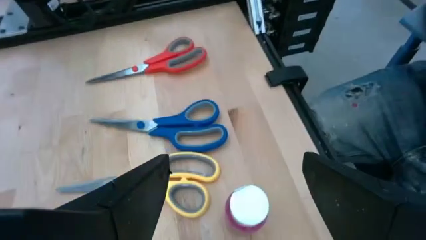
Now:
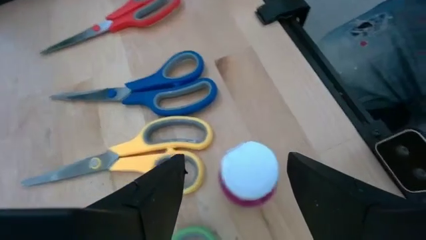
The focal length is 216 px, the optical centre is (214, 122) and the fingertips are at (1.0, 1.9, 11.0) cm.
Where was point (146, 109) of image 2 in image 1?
[167, 142]
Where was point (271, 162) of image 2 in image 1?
[264, 202]
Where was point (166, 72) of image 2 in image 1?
[188, 114]
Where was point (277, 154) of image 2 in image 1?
[269, 197]
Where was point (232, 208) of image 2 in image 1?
[228, 234]
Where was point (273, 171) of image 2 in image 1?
[265, 208]
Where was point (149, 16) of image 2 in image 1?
[179, 66]
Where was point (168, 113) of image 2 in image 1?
[185, 148]
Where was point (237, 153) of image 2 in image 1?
[241, 194]
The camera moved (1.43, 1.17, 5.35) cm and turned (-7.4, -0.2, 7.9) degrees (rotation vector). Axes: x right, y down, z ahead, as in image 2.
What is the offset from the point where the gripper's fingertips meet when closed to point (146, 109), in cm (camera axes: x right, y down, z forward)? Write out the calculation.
Match in image 1: (167, 142)
Lens distortion: small
Without the rotation = (167, 142) rotated by (7.4, 0.2, -7.9) degrees = (169, 120)
Shift in x = 169 - 146 = 23 px
Pixels from centre = 169 - 214 = -45 px
Depth = (focal length * move right - pixels from centre * move ahead) / shift = (216 * 1.43 - (-45) * 5.35) / 23 = (308.88 - (-240.75)) / 23 = 549.63 / 23 = 23.9 cm
Right of the camera = (x - centre x) * depth / focal length = (146 - 214) * 23.9 / 216 = -7.5 cm
Down from the camera = (y - centre y) * depth / focal length = (109 - 122) * 23.9 / 216 = -1.4 cm
From the fingertips = (right, down, depth) - fingertips = (-7.5, -1.4, 23.9) - (1.0, 1.9, 11.0) = (-8.5, -3.3, 12.9) cm
Between the fingers? no
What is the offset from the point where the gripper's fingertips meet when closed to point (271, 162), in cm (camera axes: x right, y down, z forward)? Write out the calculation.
Match in image 1: (264, 202)
Lens distortion: small
Without the rotation = (264, 202) rotated by (7.4, 0.2, -7.9) degrees = (271, 164)
Shift in y = 164 - 162 = 2 px, too small to triangulate
Estimated depth ≈ 9.8 cm
Right of the camera = (x - centre x) * depth / focal length = (271 - 214) * 9.8 / 216 = 2.6 cm
Down from the camera = (y - centre y) * depth / focal length = (162 - 122) * 9.8 / 216 = 1.8 cm
From the fingertips = (right, down, depth) - fingertips = (2.6, 1.8, 9.8) - (1.0, 1.9, 11.0) = (1.6, -0.1, -1.2) cm
Between the fingers? yes
